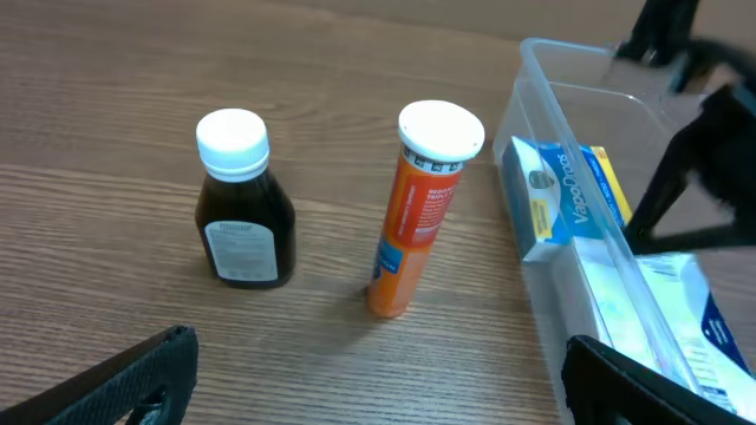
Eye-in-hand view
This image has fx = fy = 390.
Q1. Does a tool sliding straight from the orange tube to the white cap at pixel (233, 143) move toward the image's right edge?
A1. no

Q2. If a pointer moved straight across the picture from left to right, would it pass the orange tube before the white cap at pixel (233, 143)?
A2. no

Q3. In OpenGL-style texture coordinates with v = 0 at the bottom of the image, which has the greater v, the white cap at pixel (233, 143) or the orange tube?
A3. the white cap

